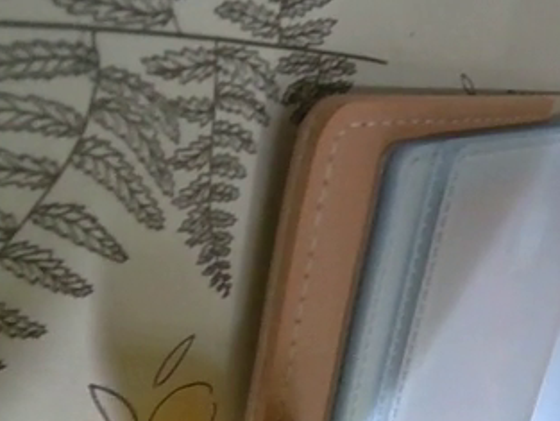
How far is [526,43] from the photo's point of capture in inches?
4.39

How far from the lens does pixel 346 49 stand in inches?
3.23

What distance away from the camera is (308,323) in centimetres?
8.6

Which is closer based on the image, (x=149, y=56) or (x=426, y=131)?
(x=149, y=56)

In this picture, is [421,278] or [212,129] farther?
[421,278]

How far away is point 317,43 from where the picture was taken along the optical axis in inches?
3.09

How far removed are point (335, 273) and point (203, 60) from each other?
3.2 centimetres

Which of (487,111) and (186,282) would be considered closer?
(186,282)

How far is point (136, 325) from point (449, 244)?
0.152ft

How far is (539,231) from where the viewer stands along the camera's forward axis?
11.6cm

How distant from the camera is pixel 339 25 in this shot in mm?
80

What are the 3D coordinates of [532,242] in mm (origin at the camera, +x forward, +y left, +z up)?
(116, -42, -5)

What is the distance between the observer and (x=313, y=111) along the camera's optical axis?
77mm

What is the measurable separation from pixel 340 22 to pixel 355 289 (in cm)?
3.3

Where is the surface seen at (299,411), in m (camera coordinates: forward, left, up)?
(0.091, -0.003, -0.026)

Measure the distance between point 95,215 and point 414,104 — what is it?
4.2 centimetres

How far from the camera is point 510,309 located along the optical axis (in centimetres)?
11.9

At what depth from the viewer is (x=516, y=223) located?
10.9cm

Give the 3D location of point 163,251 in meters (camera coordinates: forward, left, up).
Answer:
(0.073, 0.012, -0.004)
